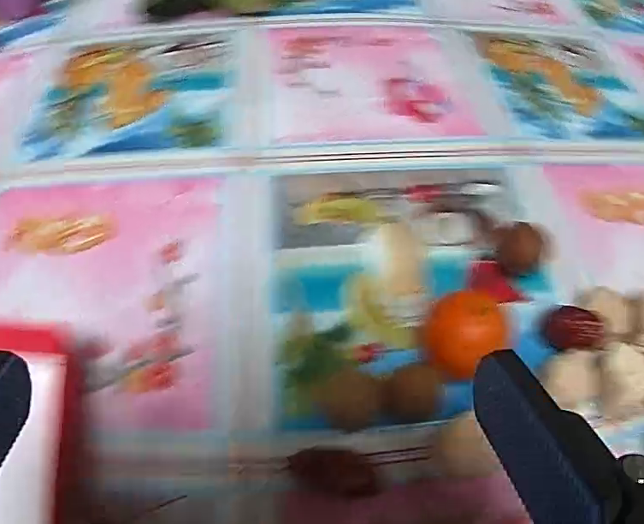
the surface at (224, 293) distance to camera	21 centimetres
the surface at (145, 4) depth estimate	33 centimetres
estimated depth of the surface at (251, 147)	27 centimetres
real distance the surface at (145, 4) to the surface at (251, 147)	16 centimetres
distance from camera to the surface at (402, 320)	21 centimetres
